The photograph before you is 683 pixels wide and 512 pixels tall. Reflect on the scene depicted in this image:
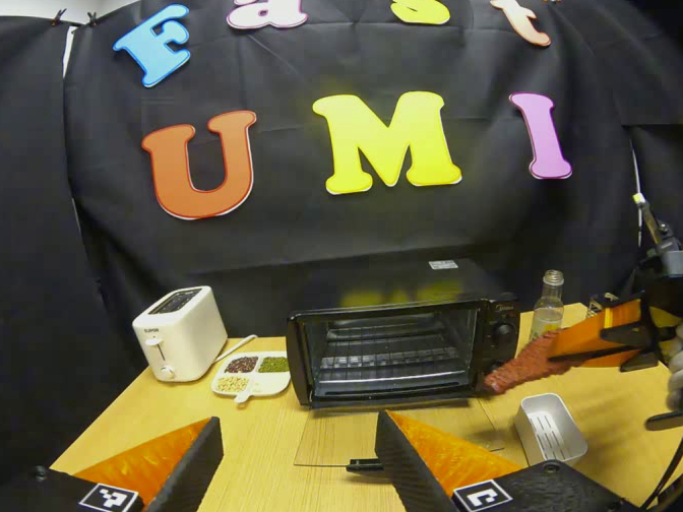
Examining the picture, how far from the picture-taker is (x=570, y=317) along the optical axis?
63.3 cm

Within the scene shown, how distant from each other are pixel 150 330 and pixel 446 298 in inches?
19.66

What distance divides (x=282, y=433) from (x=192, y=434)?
364 millimetres

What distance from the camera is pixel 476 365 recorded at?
0.419 meters

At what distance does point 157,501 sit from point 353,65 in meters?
0.906

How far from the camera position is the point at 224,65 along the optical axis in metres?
0.669

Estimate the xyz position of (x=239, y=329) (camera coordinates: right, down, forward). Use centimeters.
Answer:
(-26.3, 21.5, 78.9)

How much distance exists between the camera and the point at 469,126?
2.395ft

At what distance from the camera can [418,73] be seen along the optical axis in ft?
2.320

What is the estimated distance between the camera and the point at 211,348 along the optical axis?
0.611 m

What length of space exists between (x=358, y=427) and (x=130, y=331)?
0.752m

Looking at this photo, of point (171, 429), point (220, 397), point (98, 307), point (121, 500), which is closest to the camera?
point (121, 500)

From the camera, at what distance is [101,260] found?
71.7cm

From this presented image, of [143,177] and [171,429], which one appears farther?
[143,177]

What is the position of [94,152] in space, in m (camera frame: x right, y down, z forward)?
(-0.657, -0.347, 0.657)

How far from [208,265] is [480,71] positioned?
3.101ft

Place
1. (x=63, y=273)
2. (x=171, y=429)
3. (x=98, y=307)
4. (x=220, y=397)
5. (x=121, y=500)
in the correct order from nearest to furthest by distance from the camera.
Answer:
(x=121, y=500), (x=171, y=429), (x=220, y=397), (x=63, y=273), (x=98, y=307)

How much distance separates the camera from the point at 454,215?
76.0cm

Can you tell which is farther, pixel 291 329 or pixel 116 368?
pixel 116 368

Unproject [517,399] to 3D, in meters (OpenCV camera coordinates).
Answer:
(0.290, 0.245, 0.413)

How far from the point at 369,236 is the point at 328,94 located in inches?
16.14

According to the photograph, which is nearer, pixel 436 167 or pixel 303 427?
pixel 303 427

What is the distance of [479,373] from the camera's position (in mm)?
418
